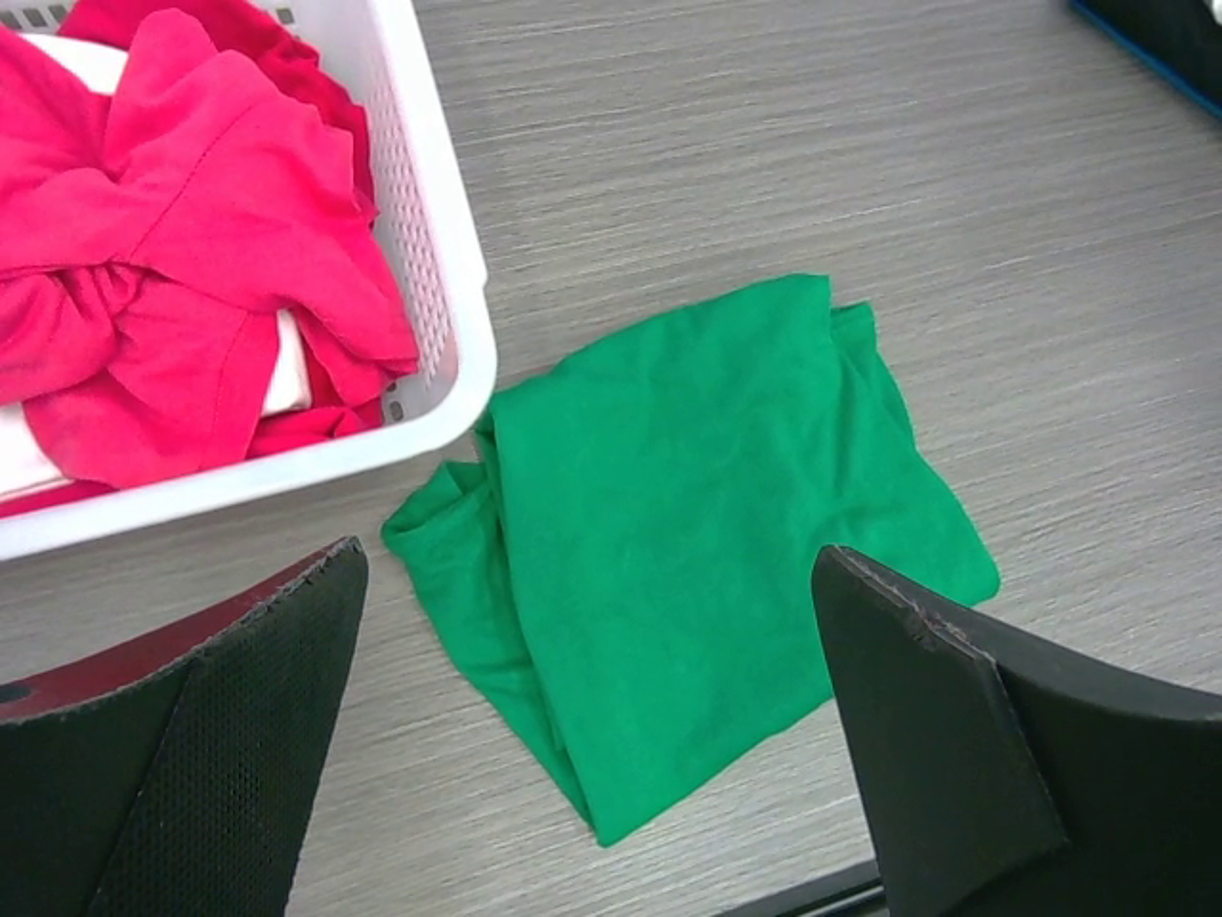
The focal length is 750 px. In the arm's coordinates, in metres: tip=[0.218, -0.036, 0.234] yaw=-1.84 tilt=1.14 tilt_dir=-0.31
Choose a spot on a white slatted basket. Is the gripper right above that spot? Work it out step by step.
White slatted basket: pixel (371, 42)
Going straight down, the gripper lands at: (558, 617)
Error right in the picture ≈ -0.092 m
Error up in the picture ≈ 0.251 m
Picture right, in the arm's axes = (cos(yaw), sin(yaw)) = (cos(-1.84), sin(-1.84)) = (-0.266, -0.964)
Picture up, in the arm's axes = (-sin(yaw), cos(yaw)) = (0.964, -0.266)
Move = error right * picture right + error up * picture up = -0.092 * (-0.266, -0.964) + 0.251 * (0.964, -0.266) = (0.266, 0.022) m
Goal = tip + move = (0.218, -0.036) + (0.266, 0.022) = (0.484, -0.014) m
Distance to move = sqrt(0.266^2 + 0.022^2) = 0.267 m
Lined up (within 0.02 m)? 0.267 >= 0.02, so no
